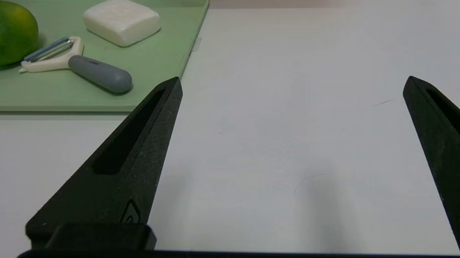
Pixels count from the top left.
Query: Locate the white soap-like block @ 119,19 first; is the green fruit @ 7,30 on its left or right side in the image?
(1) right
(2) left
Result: (2) left
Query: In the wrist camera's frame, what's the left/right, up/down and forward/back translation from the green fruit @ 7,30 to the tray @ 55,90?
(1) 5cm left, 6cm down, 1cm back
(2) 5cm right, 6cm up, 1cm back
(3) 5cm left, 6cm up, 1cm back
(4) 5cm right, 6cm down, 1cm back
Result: (4) 5cm right, 6cm down, 1cm back
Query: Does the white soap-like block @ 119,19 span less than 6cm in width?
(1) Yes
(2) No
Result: (2) No
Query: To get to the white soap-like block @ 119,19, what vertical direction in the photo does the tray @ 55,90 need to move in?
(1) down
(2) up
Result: (2) up
